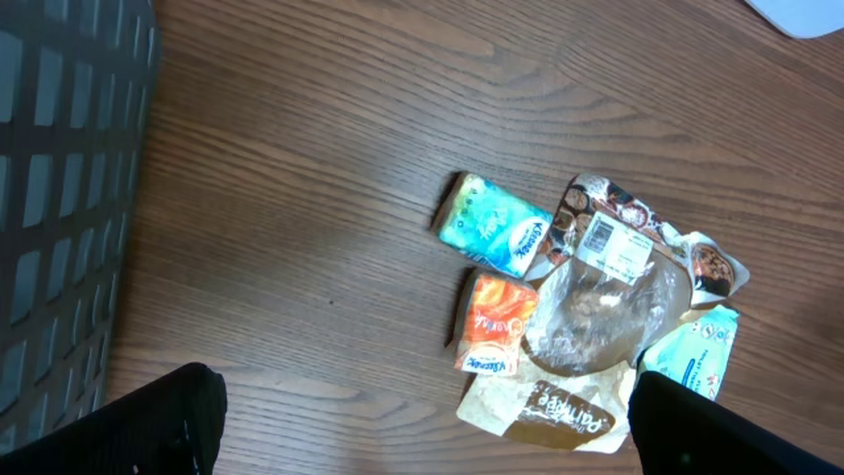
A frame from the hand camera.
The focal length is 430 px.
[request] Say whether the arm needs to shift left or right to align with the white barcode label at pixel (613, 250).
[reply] right
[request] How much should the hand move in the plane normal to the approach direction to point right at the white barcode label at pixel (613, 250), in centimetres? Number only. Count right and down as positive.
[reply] 14.4, 7.8
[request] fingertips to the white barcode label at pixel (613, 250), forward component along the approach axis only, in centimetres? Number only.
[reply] 21.8
